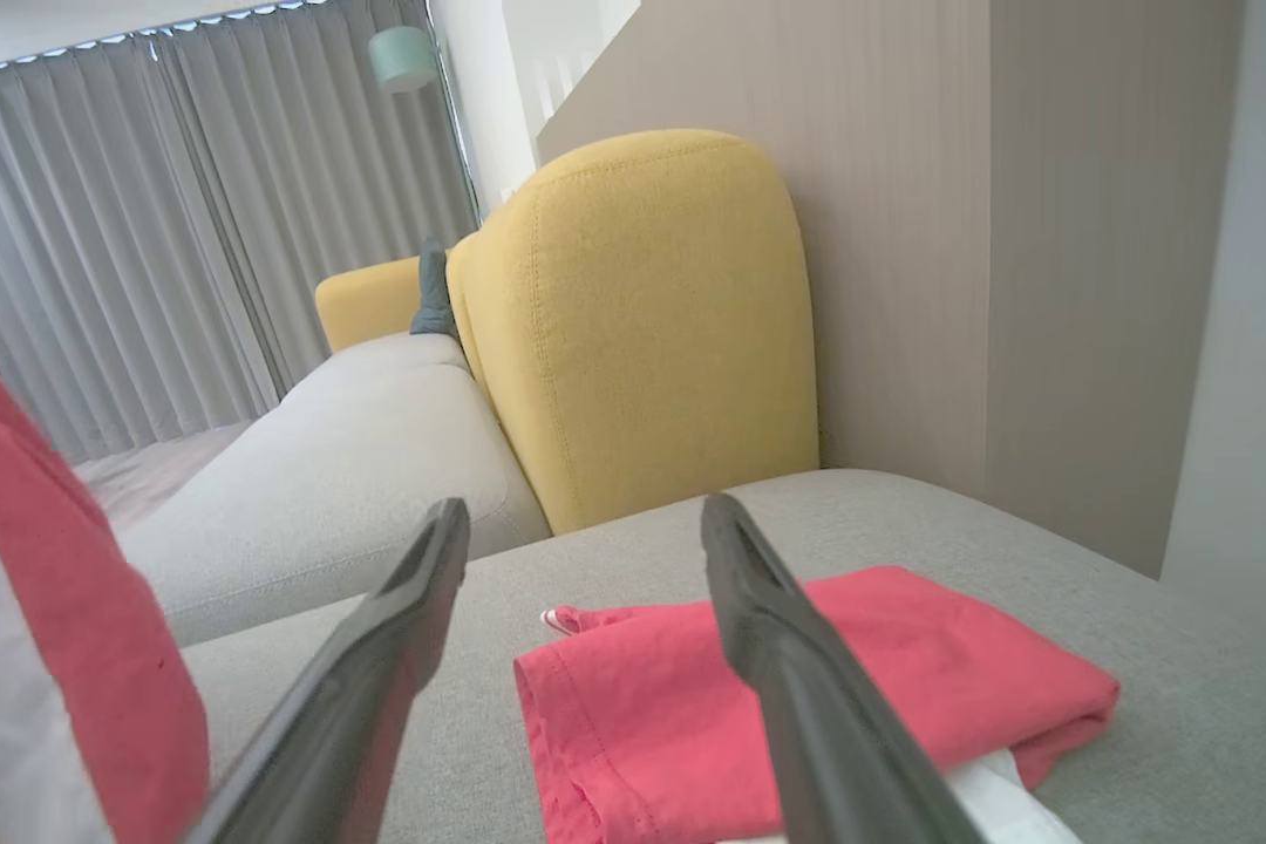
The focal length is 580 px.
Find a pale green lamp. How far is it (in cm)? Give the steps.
Location: (402, 59)
Endpoints: (373, 68), (435, 50)
Size in the image = sqrt((435 - 373)**2 + (68 - 50)**2) = 65 px
Real size ~ 33.4 cm
Depth = focal length * real size / size in the image = 580 * 33.4 / 65 = 298.0 cm
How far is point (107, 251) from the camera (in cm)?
310.6
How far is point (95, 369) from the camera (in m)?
3.241
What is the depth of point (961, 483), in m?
0.502
